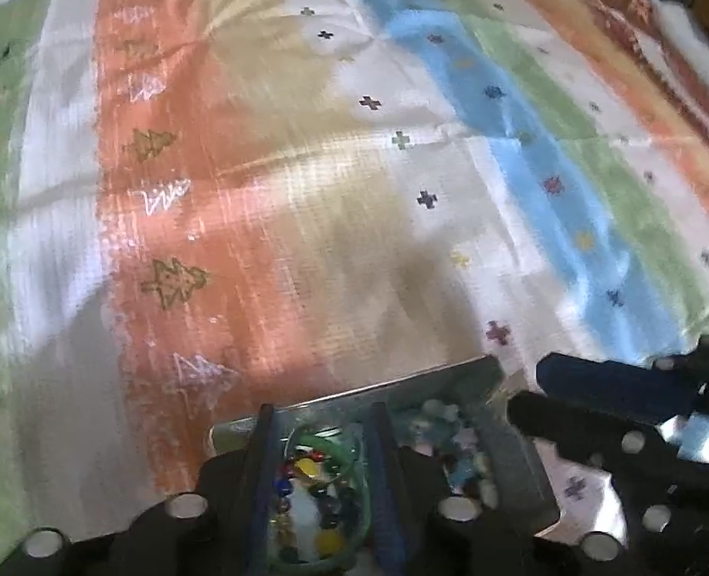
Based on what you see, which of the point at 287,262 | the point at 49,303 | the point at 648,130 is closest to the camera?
the point at 49,303

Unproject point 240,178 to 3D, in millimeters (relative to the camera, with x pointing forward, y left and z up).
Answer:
(323, 80, 78)

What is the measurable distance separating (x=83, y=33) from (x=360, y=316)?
40.3 centimetres

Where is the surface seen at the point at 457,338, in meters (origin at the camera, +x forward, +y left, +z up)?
(0.302, -0.067, -0.032)

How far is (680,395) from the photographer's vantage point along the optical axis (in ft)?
0.420

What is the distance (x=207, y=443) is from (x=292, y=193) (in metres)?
0.181

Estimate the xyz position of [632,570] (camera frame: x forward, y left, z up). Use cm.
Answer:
(5.6, -4.6, -4.4)

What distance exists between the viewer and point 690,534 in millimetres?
79

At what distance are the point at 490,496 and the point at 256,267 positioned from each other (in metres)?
0.196

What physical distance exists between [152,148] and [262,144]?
3.35 inches

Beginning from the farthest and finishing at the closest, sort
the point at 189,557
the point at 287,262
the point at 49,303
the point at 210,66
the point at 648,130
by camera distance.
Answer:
the point at 648,130
the point at 210,66
the point at 287,262
the point at 49,303
the point at 189,557

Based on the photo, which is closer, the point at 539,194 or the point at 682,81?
the point at 539,194

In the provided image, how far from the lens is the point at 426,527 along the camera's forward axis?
0.240 feet

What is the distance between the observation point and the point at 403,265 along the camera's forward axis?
1.058 ft

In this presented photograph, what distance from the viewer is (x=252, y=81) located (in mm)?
383

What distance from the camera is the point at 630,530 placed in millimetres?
92

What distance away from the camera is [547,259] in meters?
0.358

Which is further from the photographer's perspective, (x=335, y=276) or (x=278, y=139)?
(x=278, y=139)

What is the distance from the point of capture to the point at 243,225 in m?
0.310

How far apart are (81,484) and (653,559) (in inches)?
9.57

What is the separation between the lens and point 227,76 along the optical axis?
0.383 metres

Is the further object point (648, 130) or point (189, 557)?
point (648, 130)

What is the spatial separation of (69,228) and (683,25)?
3.949ft
